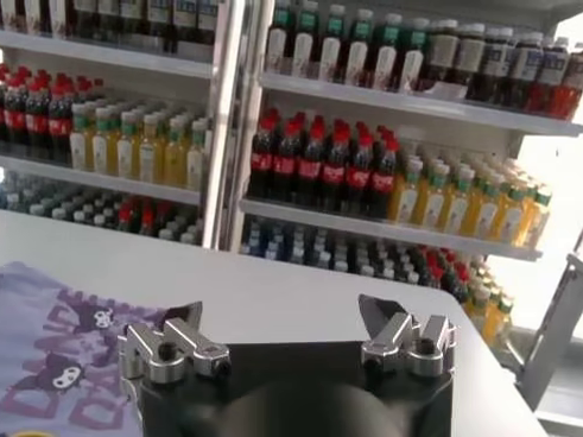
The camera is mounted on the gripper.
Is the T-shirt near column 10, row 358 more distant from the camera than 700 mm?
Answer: No.
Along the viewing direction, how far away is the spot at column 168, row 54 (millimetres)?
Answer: 1091 mm.
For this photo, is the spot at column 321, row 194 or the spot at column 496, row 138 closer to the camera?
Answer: The spot at column 321, row 194.
